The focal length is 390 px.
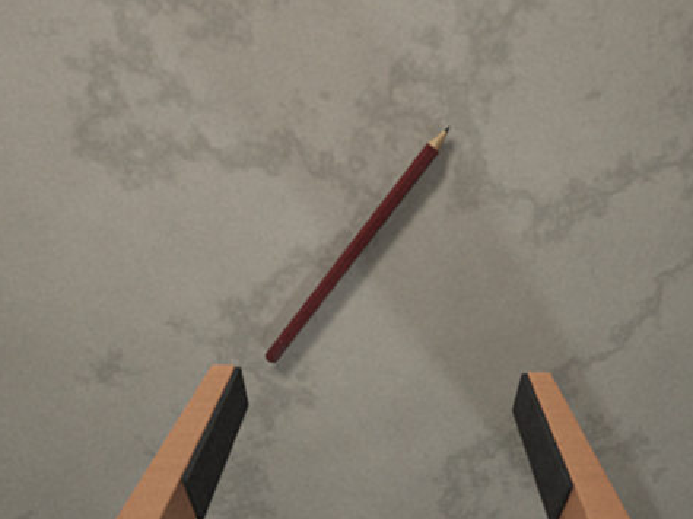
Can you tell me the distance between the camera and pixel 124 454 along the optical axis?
233mm

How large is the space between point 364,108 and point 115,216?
0.12 m

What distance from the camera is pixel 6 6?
0.537 ft

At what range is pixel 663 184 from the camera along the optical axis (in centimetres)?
17.8

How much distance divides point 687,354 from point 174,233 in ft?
0.96

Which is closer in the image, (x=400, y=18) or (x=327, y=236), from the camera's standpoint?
(x=400, y=18)

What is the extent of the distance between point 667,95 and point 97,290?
0.942ft

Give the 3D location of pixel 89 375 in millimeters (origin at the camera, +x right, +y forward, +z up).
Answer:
(-130, 216, -60)

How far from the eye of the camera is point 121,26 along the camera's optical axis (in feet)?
0.54

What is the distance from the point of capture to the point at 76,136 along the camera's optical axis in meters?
0.18

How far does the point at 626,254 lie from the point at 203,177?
21.6cm

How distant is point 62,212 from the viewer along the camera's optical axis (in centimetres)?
18.9

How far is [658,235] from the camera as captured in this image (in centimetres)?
18.6

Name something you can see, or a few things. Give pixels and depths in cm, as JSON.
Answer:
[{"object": "pencil", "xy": [356, 245], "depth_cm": 18.4}]

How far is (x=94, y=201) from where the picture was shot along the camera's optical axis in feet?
0.61

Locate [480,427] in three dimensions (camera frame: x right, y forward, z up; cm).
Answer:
(8.3, 22.6, -10.3)
